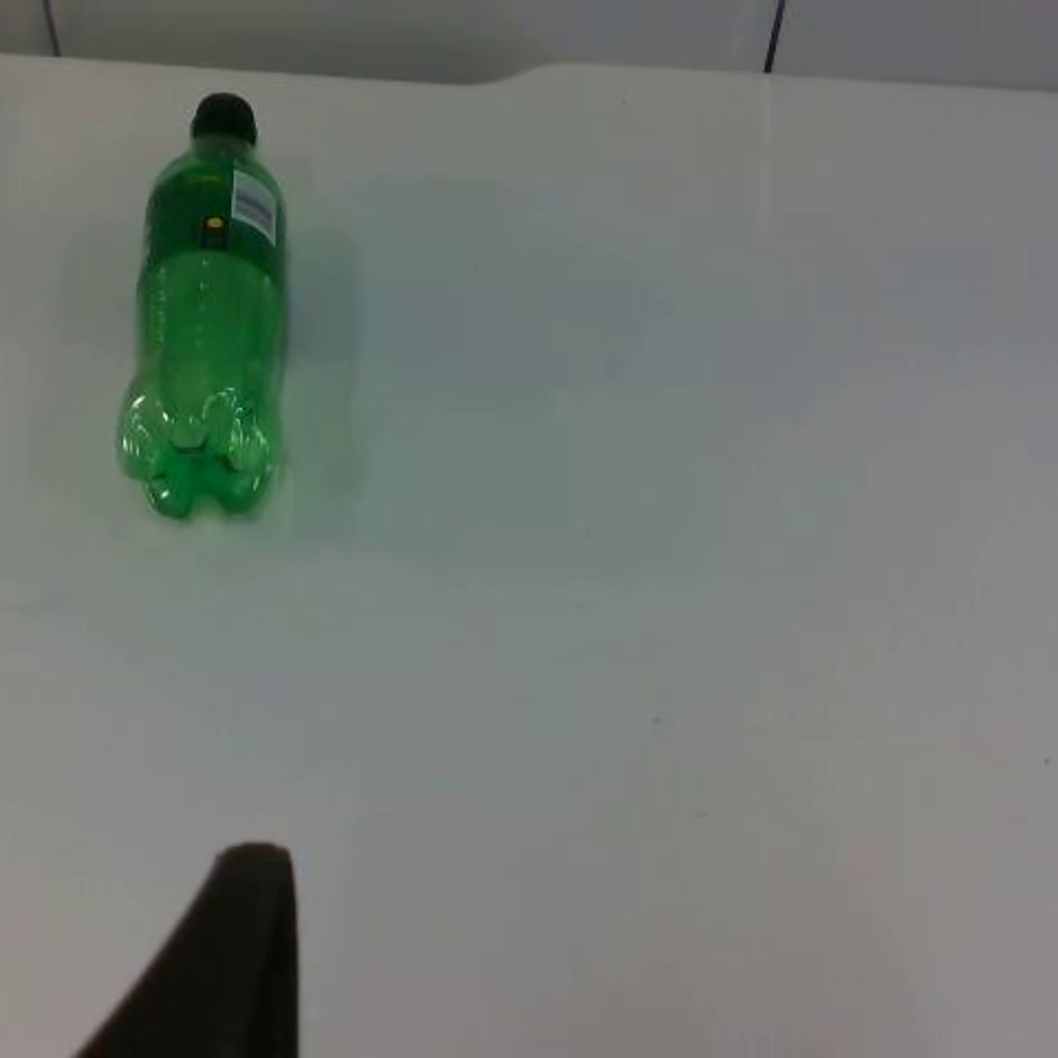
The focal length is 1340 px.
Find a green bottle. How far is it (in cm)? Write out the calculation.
Position in the image: (197, 428)
Opposite edges: (137, 303), (282, 310)
Apparent size = √((282 − 137)² + (310 − 303)²) = 145 px
Physical size ≈ 5.8 cm
Depth = focal length × physical size ÷ apparent size = 1340 × 5.8 ÷ 145 = 53.6 cm
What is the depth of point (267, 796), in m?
0.440
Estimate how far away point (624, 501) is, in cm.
52.1
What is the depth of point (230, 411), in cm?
49.3
